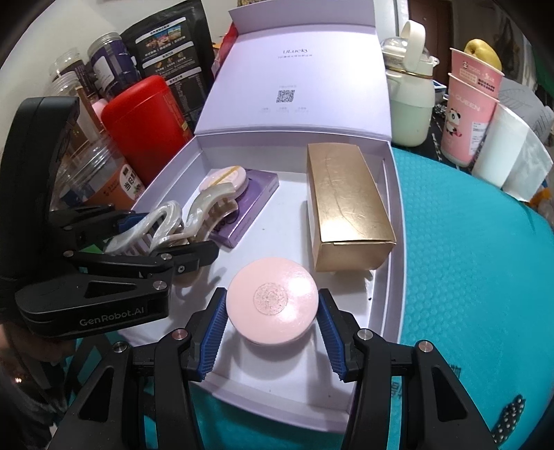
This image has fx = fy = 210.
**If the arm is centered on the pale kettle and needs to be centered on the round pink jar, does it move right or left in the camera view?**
left

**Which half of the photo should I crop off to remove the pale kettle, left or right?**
right

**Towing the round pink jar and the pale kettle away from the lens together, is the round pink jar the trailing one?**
yes

